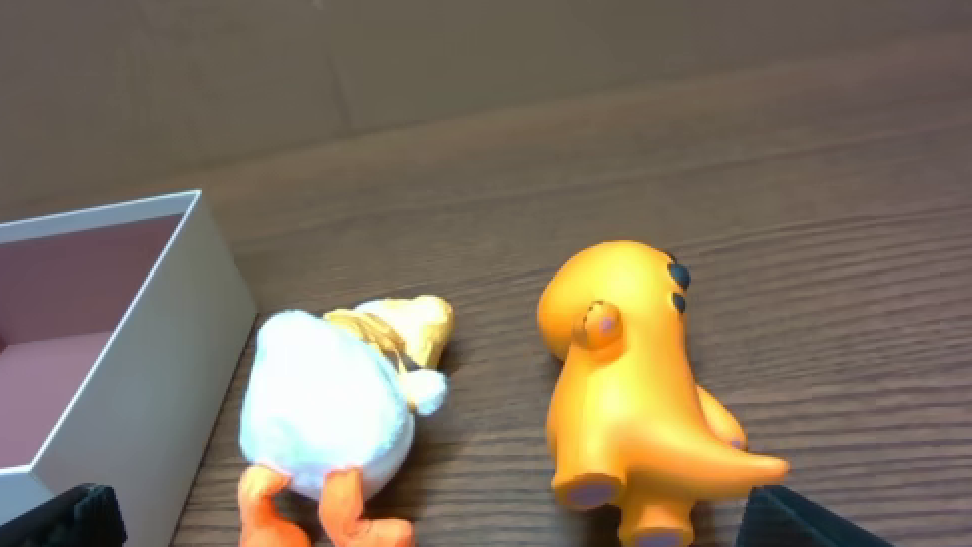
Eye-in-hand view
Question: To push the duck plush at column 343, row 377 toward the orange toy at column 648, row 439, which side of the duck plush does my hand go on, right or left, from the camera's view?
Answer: Left

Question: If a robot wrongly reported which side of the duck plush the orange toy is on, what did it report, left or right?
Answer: Left

